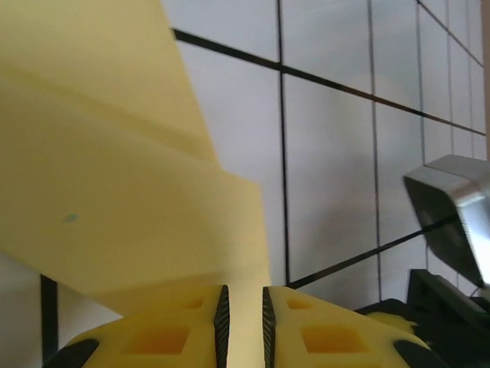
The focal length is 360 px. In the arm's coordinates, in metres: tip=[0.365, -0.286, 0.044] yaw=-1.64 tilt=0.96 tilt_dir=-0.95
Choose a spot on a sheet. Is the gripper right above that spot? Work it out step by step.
Sheet: pixel (91, 170)
Spot straight below the gripper: (171, 283)
Offset right in the image ≈ -0.036 m
Offset up in the image ≈ 0.034 m
Image right, in the arm's axes = (cos(yaw), sin(yaw)) = (cos(-1.64), sin(-1.64)) = (-0.069, -0.998)
Image up, in the arm's axes = (-sin(yaw), cos(yaw)) = (0.998, -0.069)
Move = offset right × image right + offset up × image up = -0.036 × (-0.069, -0.998) + 0.034 × (0.998, -0.069) = (0.036, 0.034) m
New position = tip + move = (0.365, -0.286) + (0.036, 0.034) = (0.401, -0.252) m
Length of the move = √(0.036² + 0.034²) = 0.050 m
Lined up (within 0.02 m)? 0.050 ≥ 0.02, so no
